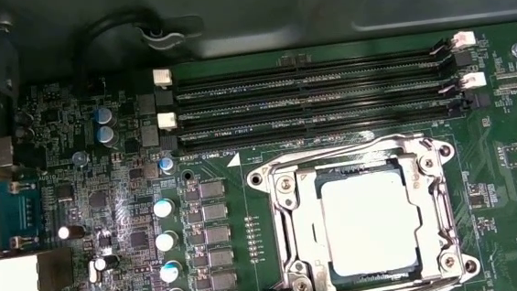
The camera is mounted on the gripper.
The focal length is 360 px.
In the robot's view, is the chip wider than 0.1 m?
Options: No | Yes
No
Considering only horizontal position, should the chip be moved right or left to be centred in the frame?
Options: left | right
left
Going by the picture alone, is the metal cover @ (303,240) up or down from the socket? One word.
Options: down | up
down
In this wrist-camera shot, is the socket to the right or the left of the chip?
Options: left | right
left
